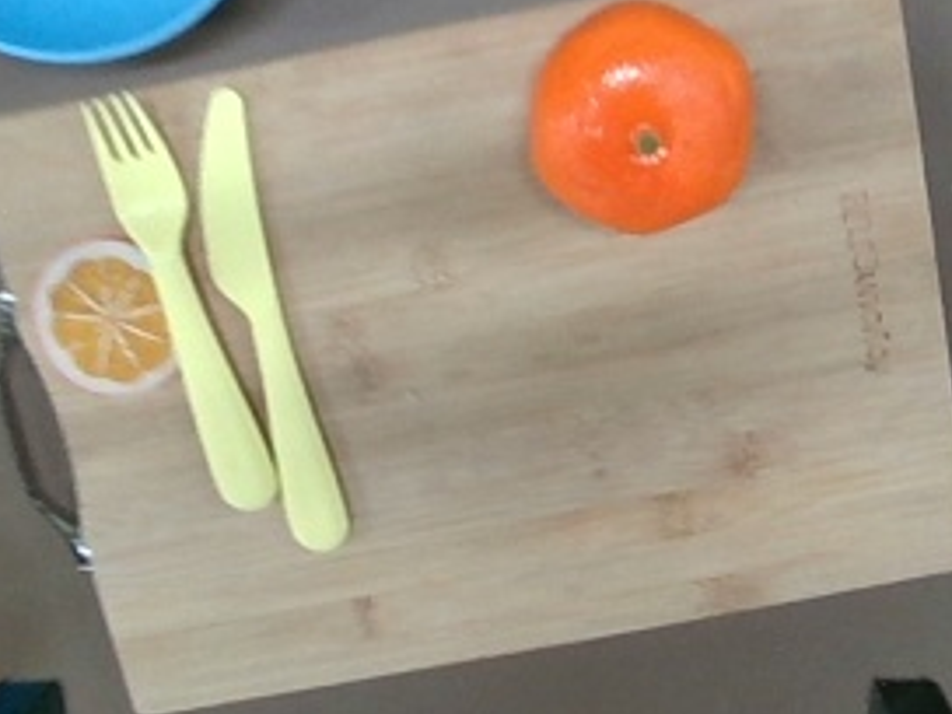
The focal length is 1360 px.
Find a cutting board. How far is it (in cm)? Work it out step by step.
Pixel: (596, 428)
Opposite edges: (57, 414), (931, 256)
Span in pixels = sqrt((931 - 57)^2 + (414 - 256)^2) = 888 px
Physical span: about 32.3 cm
Distance from the camera = focal length * physical span / span in pixels = 1360 * 32.3 / 888 = 49.5 cm
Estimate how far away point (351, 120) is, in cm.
47.3
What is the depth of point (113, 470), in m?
0.501
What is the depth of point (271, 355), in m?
0.488
